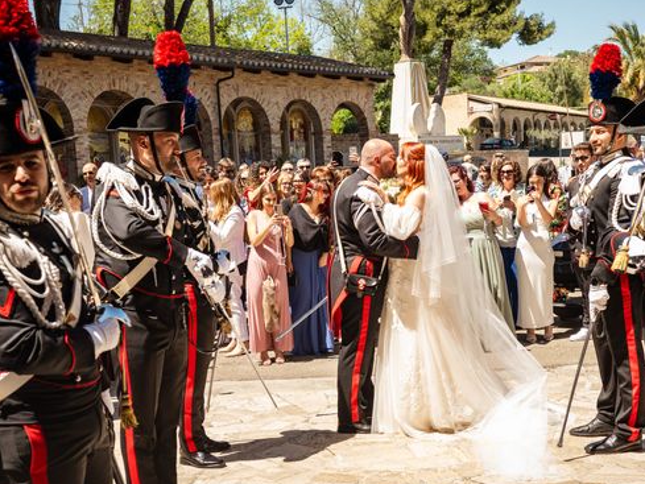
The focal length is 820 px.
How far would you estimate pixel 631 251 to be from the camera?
449cm

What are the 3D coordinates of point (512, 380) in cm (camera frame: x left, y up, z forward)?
(-152, -111, 652)

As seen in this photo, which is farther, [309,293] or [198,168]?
[309,293]

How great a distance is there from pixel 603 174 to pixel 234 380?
14.5 feet

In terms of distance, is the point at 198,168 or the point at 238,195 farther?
the point at 238,195

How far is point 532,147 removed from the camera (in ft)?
198

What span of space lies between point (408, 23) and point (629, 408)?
12580 mm

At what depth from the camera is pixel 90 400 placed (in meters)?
3.17

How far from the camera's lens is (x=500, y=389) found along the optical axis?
6314 millimetres

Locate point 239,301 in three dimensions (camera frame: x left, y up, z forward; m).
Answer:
(1.00, -0.72, 9.99)

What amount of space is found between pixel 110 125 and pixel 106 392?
189 centimetres

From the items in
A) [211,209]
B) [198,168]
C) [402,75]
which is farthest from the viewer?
[402,75]

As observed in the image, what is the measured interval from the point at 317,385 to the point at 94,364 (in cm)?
506

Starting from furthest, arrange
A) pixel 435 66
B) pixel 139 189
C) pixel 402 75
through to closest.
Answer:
pixel 435 66 > pixel 402 75 > pixel 139 189

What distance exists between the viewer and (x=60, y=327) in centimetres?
303

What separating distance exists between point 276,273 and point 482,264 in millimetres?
2372

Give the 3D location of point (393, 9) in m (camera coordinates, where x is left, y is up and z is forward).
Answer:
(-3.33, 10.85, 38.41)

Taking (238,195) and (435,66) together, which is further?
(435,66)

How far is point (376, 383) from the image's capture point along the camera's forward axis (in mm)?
6327

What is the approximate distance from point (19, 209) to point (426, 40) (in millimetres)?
34262

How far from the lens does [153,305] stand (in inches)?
176

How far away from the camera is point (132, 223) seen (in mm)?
4422

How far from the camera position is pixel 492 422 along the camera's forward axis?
6.00 meters
